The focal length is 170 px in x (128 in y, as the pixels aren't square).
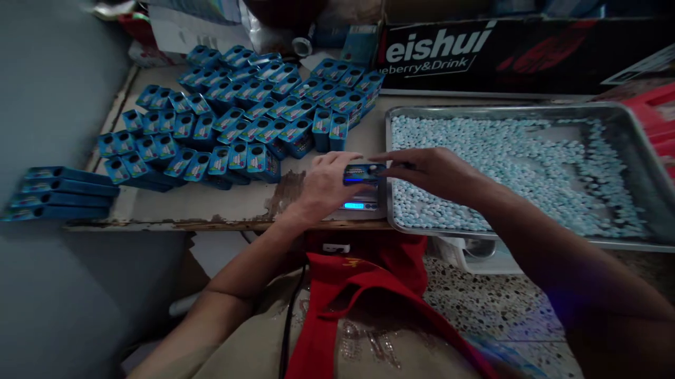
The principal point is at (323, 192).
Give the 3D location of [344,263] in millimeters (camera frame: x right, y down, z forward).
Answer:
(38, 173, 310)

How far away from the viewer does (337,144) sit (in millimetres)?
350

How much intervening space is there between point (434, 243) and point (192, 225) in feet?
3.58

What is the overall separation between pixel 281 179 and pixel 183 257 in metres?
0.78

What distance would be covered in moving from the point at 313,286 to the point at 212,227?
29.3 centimetres

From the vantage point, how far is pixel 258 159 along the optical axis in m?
0.33

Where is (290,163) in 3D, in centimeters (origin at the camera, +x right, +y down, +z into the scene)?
(-8.3, -9.6, 42.4)

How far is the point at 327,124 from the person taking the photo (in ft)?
1.11

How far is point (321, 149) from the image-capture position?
410 mm

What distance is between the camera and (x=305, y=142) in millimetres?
376

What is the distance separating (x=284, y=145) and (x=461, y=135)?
424 millimetres

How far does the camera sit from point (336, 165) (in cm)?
23.9

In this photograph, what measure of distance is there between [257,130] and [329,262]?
372 millimetres

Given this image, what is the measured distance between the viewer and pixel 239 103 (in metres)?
0.39

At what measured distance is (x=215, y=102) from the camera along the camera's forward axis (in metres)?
0.41

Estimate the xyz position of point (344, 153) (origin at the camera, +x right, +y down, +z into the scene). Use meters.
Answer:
(0.032, -0.078, 0.259)

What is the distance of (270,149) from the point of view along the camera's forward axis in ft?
1.16
